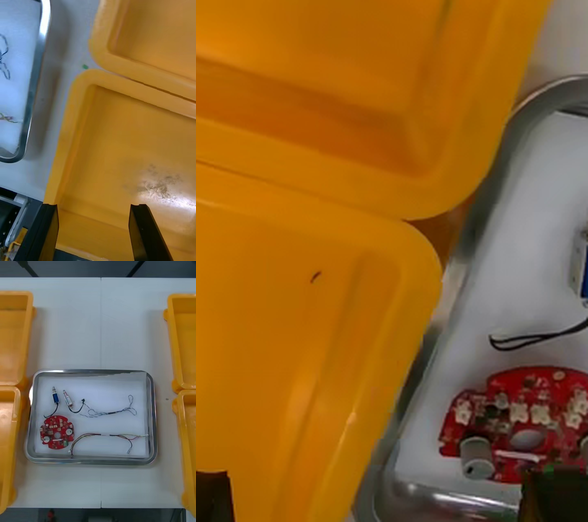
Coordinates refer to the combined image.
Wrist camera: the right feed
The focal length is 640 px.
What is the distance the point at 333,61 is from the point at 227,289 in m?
0.118

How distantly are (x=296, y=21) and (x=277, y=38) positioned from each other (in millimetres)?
10

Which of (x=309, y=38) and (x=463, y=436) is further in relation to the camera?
(x=463, y=436)

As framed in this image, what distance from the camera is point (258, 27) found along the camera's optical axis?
250mm

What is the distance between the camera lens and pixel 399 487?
1.181ft

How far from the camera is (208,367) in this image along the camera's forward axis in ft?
1.055

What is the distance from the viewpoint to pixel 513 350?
1.076 ft

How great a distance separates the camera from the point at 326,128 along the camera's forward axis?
23.5cm

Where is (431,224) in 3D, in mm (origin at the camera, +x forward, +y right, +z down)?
(288, 18, -17)

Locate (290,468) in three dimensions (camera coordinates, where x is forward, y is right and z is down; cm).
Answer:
(35.1, -5.4, 10.9)

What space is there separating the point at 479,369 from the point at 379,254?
0.412 feet

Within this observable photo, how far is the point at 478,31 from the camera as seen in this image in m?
0.209

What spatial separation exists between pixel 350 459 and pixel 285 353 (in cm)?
7.2

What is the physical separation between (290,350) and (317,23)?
15.7 cm

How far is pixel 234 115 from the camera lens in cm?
21.5

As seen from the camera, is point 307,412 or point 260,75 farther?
point 307,412

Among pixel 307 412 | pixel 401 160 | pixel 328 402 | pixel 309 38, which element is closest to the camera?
pixel 401 160

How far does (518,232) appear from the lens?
0.299m

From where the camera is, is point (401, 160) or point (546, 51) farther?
point (546, 51)

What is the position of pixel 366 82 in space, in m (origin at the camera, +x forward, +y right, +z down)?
(0.264, -0.011, -0.075)

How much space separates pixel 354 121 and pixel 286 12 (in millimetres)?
52

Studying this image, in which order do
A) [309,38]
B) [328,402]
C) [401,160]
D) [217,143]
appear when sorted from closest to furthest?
1. [217,143]
2. [401,160]
3. [309,38]
4. [328,402]

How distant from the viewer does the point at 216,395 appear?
330 millimetres
